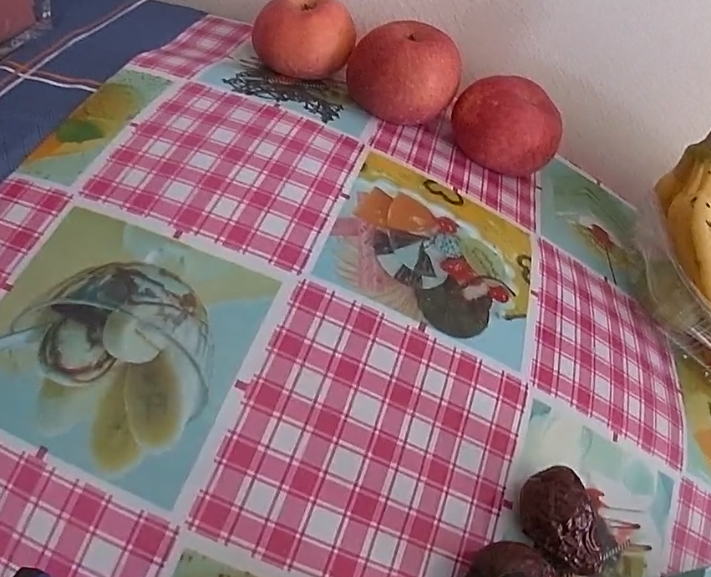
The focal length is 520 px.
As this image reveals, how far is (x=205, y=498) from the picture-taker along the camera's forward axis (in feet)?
0.544

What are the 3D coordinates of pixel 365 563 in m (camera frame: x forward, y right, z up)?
(0.170, 0.006, -0.100)

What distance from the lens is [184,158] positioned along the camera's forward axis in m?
0.261

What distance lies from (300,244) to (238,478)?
0.117 meters

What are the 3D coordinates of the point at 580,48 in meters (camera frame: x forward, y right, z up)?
(0.345, 0.178, 0.196)

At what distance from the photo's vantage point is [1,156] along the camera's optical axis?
0.235 metres

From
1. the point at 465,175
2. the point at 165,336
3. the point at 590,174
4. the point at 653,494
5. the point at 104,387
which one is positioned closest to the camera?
the point at 104,387

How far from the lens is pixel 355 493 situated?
0.608 ft

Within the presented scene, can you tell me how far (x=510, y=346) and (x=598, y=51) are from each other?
0.265 m

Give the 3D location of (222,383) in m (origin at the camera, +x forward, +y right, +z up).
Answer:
(0.194, -0.052, -0.037)

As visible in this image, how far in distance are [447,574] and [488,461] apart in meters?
0.055

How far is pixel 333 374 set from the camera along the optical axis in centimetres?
21.2

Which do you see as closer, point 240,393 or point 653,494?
point 240,393

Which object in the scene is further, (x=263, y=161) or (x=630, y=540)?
(x=263, y=161)

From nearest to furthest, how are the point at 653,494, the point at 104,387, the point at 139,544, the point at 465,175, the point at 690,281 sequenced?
1. the point at 139,544
2. the point at 104,387
3. the point at 653,494
4. the point at 690,281
5. the point at 465,175

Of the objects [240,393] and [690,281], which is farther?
[690,281]

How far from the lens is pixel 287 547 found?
0.165 meters

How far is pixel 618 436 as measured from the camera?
24.4cm

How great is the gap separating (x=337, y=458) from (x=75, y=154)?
0.211 metres

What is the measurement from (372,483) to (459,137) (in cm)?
24.8

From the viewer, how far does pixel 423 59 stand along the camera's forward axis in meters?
0.309

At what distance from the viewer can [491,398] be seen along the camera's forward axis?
23.0cm

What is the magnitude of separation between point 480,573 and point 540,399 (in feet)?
0.333
